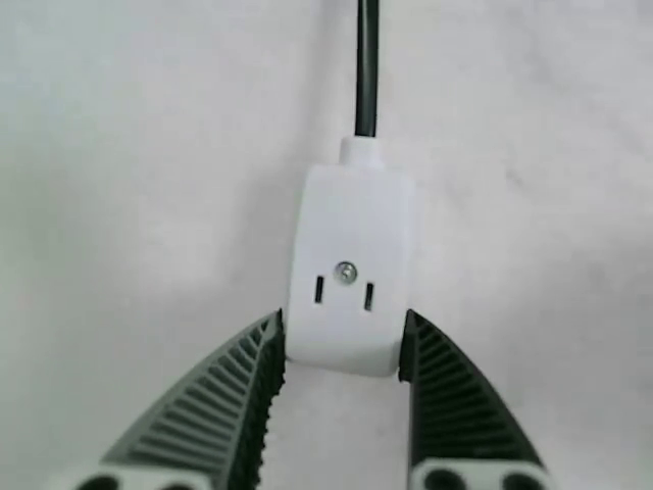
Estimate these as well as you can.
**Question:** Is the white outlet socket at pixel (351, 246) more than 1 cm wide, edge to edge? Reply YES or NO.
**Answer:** YES.

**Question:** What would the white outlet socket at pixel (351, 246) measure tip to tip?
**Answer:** 5.6 cm.

